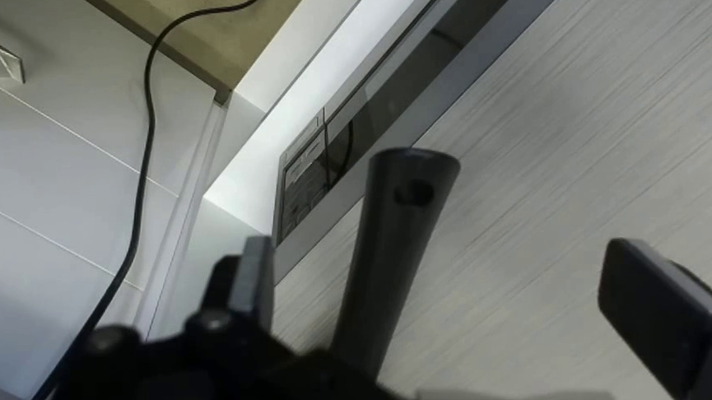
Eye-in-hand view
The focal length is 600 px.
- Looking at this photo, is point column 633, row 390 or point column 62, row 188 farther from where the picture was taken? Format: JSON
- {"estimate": "point column 62, row 188"}
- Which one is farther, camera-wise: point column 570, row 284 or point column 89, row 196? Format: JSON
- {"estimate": "point column 89, row 196"}
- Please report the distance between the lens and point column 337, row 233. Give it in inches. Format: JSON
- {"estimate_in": 13.2}
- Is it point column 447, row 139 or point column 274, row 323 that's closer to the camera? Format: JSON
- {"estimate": "point column 447, row 139"}
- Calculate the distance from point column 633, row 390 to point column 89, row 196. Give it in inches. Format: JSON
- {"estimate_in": 22.6}
